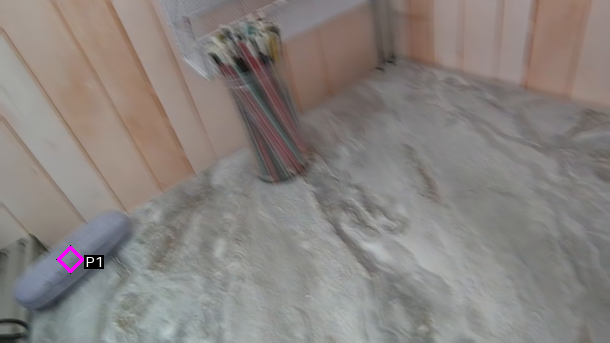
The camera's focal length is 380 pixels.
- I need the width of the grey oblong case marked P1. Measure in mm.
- about 54 mm
